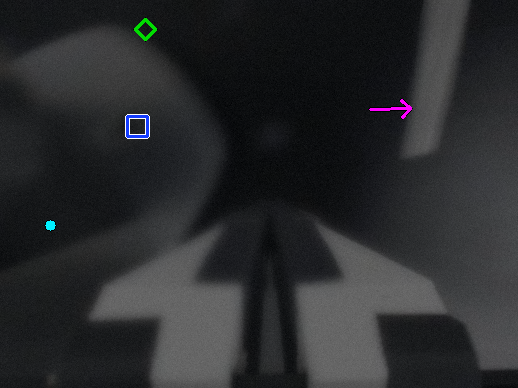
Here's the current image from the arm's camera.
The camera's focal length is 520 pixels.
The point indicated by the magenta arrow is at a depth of 36.1 cm.
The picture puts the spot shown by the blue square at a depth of 38.4 cm.
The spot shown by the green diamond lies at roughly 38.4 cm from the camera.
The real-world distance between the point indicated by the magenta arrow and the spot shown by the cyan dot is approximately 29.1 cm.
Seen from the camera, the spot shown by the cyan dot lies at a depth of 41.1 cm.
